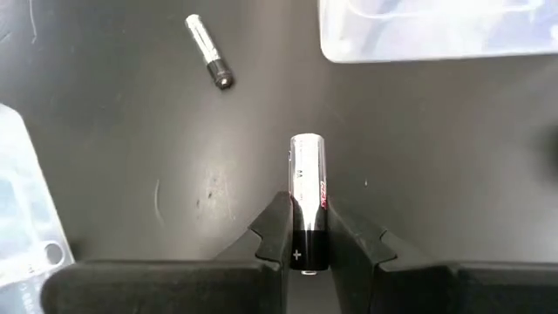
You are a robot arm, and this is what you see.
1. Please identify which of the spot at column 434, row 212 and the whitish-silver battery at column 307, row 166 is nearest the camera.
the whitish-silver battery at column 307, row 166
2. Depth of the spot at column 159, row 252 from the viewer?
14.3 centimeters
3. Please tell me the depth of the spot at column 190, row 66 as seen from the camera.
16.1 centimeters
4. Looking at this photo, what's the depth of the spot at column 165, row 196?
14.8 centimeters
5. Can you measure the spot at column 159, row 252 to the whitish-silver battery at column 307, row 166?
9.8 centimeters
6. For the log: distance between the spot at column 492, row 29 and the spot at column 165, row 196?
20.1 centimeters
